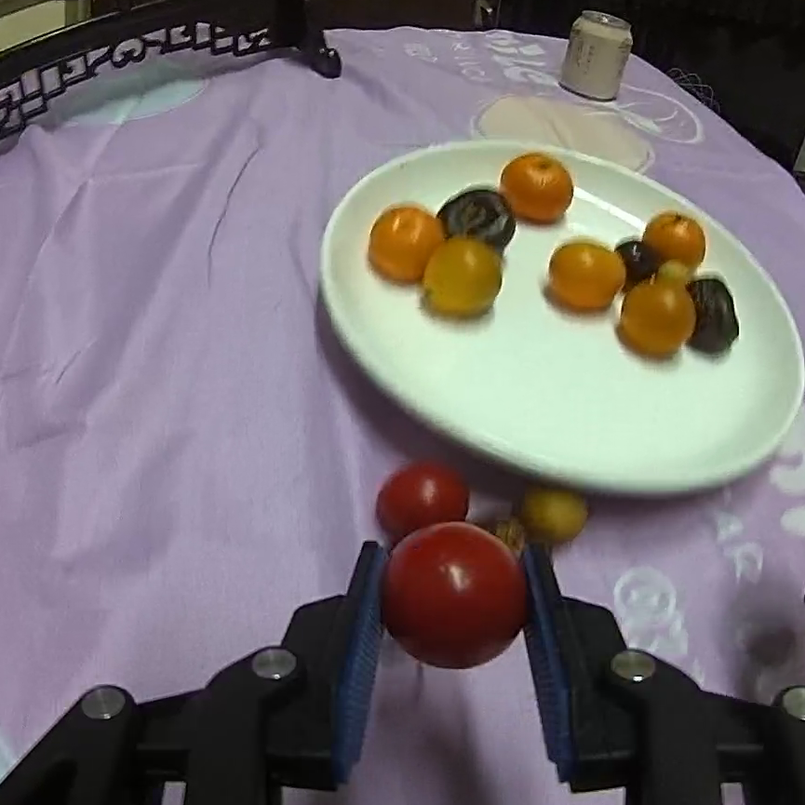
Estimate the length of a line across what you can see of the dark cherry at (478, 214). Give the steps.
True size: about 3.9 cm
Edge pixels: (444, 205), (515, 225)
Apparent size = sqrt((515 - 444)^2 + (225 - 205)^2) = 74 px
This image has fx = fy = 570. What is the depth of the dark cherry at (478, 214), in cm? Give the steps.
Depth = focal length * true size / apparent size = 570 * 3.9 / 74 = 30.0 cm
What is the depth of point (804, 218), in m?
0.42
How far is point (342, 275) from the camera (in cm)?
25.5
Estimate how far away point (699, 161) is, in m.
0.45
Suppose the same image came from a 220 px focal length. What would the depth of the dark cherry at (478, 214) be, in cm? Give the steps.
Depth = focal length * true size / apparent size = 220 * 3.9 / 74 = 11.6 cm
